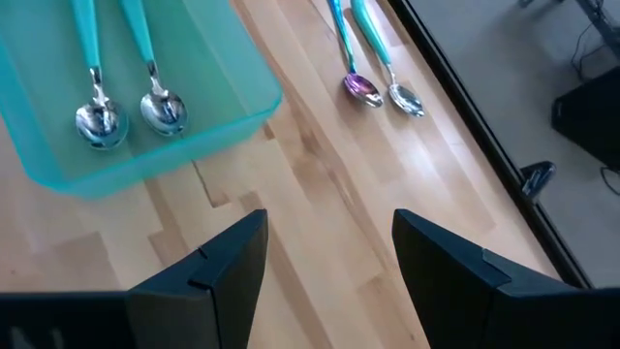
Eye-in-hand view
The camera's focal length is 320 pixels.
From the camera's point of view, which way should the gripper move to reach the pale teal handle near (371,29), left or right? right
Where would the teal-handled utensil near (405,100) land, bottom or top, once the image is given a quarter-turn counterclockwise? top
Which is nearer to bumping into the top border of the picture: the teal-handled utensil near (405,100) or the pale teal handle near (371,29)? the pale teal handle
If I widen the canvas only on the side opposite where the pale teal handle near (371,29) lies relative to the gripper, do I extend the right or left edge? left
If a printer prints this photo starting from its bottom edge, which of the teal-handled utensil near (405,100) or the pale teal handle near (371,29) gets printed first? the teal-handled utensil
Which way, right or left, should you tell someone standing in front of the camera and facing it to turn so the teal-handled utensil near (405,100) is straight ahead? left
